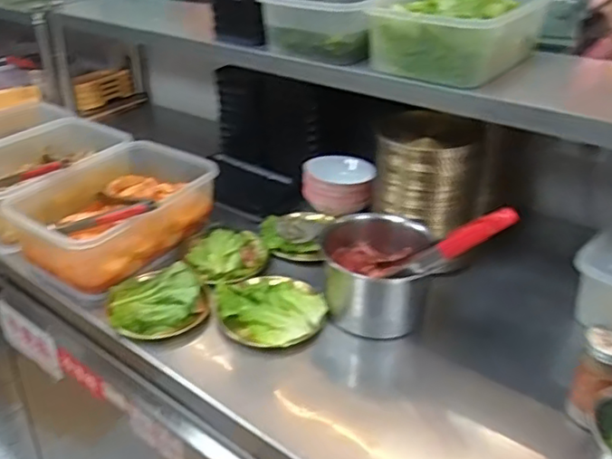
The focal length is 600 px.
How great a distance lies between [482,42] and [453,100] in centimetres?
9.7

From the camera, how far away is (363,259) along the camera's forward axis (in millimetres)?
961

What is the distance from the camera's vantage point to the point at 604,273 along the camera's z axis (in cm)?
88.5

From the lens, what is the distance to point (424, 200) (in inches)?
39.82

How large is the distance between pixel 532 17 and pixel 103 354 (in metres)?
0.880

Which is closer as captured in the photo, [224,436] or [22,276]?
[224,436]

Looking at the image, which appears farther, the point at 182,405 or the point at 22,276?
the point at 22,276

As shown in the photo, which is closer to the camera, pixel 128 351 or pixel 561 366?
pixel 128 351

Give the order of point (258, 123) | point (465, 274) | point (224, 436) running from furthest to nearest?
1. point (258, 123)
2. point (465, 274)
3. point (224, 436)

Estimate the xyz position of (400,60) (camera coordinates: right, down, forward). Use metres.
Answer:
(0.148, -0.271, 0.966)

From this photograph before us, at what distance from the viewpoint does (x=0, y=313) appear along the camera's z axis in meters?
1.142

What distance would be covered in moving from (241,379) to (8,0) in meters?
1.340

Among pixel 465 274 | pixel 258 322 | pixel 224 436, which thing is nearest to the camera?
pixel 224 436

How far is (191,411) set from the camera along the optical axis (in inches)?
33.28

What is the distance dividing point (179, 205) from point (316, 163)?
0.280 metres

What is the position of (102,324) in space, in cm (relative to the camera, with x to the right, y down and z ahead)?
(-31.9, 14.9, 91.4)

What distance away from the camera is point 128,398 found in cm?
95.9

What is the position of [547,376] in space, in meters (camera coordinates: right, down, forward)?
(0.359, 0.219, 0.983)

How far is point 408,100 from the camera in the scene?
39.78 inches

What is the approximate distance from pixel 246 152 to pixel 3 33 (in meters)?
1.412

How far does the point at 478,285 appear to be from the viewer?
100.2 centimetres

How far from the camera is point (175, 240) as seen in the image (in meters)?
1.056

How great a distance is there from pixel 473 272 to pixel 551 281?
11.0 centimetres
